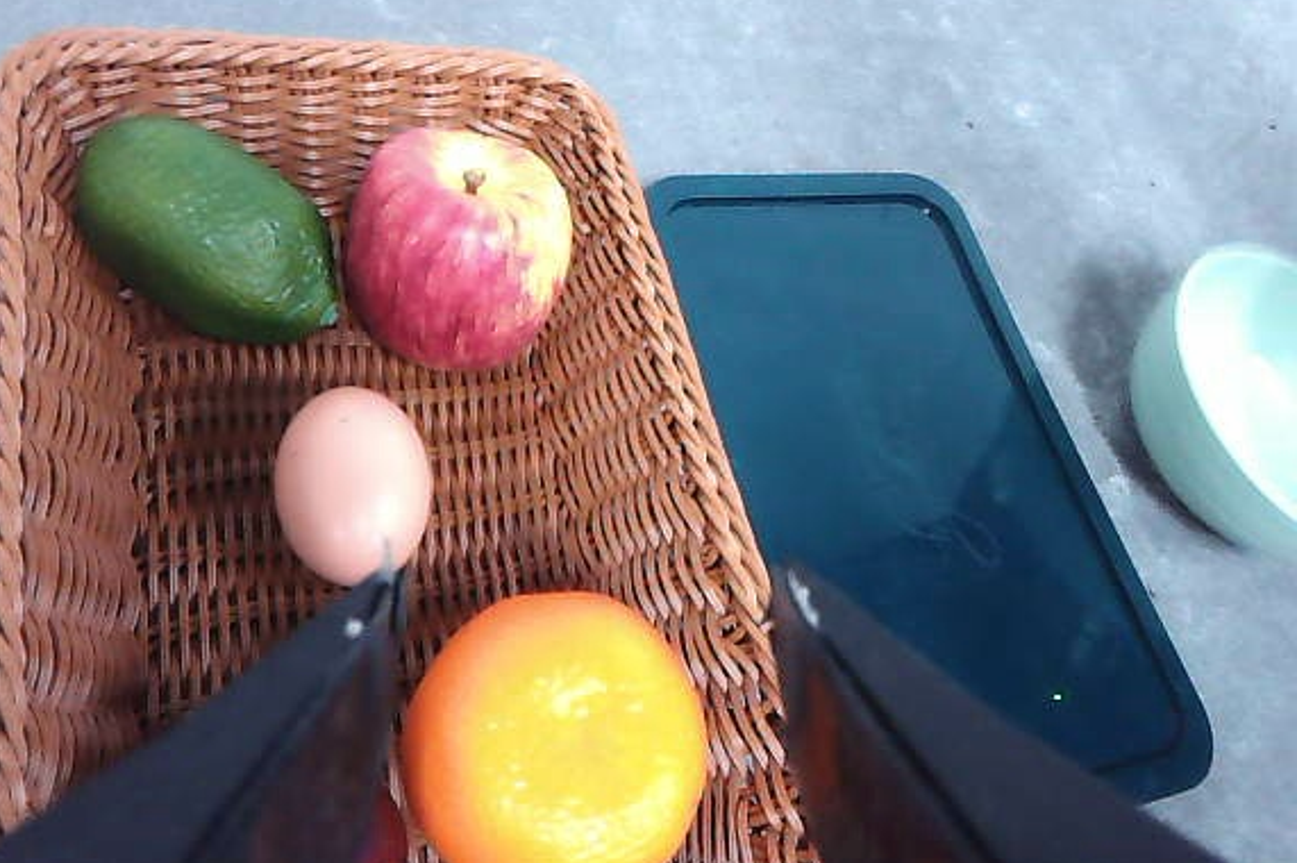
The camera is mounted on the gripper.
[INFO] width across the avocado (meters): 0.05
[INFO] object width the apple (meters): 0.07
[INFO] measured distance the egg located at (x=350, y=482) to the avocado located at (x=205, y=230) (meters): 0.08
